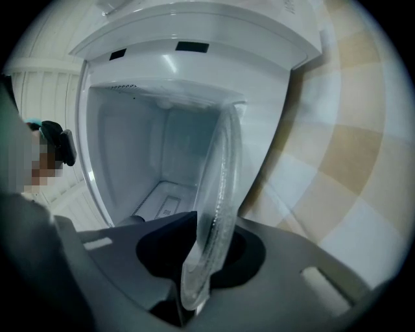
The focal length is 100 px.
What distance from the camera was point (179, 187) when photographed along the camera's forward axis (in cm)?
38.2

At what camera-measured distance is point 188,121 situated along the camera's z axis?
301 millimetres

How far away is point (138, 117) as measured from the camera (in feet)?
0.595

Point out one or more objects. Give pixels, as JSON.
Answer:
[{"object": "clear glass turntable plate", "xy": [220, 174]}]

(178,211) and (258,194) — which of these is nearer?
(258,194)

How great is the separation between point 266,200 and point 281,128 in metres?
0.075

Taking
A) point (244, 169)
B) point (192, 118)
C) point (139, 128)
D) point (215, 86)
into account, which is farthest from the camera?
point (192, 118)

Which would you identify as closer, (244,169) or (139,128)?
(244,169)

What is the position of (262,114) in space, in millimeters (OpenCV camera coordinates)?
(43, -38, 64)

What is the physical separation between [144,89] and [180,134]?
22.7cm

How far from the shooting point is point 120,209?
0.171 meters

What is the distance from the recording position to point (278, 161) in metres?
0.082

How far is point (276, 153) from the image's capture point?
0.085 metres

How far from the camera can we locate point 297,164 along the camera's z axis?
0.198 ft

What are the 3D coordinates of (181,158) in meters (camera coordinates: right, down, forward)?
(-0.093, -0.021, 0.354)

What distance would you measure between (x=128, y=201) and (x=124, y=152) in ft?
0.418

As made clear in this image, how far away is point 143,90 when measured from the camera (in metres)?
0.095

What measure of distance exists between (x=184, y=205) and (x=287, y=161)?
0.330m
